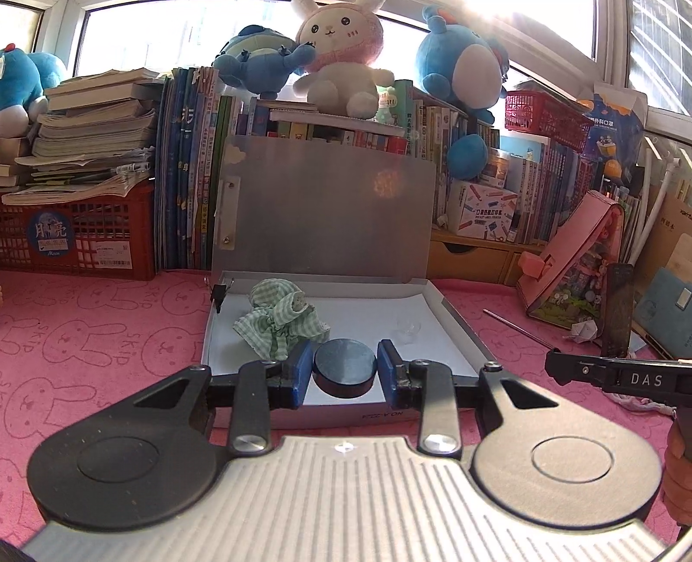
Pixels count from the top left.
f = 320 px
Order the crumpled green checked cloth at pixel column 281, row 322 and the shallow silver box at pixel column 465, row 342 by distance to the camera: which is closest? The crumpled green checked cloth.
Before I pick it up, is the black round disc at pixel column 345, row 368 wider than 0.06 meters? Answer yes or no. No.
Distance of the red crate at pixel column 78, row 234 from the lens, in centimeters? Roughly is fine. 35 centimeters.
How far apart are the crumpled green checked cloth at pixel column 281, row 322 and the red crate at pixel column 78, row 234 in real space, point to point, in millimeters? 351 millimeters.
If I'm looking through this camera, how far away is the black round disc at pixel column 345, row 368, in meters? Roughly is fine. 0.13 meters.
